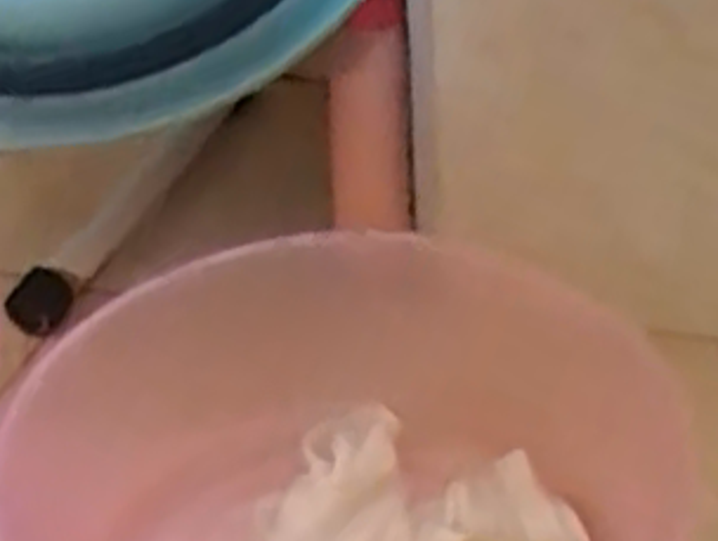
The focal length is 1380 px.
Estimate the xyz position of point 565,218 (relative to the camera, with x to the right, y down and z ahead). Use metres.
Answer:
(0.114, -0.029, 0.766)

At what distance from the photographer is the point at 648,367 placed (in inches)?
24.23

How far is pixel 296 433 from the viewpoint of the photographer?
2.240ft

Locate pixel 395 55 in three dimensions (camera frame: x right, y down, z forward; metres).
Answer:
(0.020, -0.116, 0.739)

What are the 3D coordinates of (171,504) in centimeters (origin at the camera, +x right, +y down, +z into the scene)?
(-9.8, 12.2, 72.9)

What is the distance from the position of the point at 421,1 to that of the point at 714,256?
0.206 meters

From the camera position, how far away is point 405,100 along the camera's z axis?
0.748 m

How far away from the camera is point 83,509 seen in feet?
2.434

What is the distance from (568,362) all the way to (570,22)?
0.177 meters

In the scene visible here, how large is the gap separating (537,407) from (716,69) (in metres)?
0.186

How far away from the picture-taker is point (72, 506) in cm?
74.3

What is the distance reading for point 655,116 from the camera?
711 millimetres

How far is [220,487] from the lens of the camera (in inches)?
28.18

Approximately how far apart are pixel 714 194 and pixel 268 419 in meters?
0.257

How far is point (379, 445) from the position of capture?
2.199ft

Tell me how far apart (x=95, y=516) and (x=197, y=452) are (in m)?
0.073

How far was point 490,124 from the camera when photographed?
73.6cm
